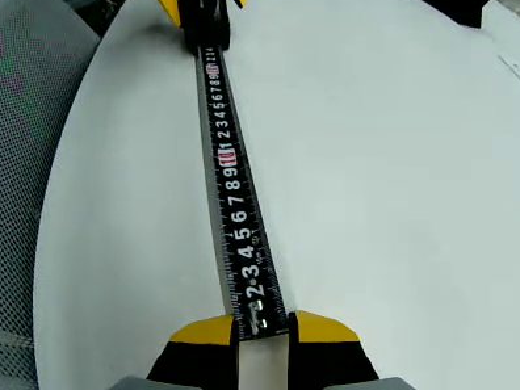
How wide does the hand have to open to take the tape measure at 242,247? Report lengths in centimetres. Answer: 2.6
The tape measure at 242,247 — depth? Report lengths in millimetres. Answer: 136
